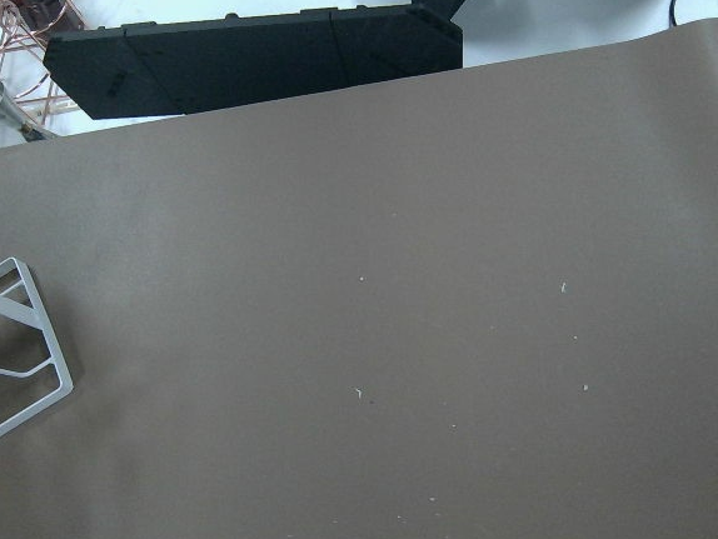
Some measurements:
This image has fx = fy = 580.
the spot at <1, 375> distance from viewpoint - 18.1 inches
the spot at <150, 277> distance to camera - 18.6 inches
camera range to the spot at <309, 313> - 17.3 inches
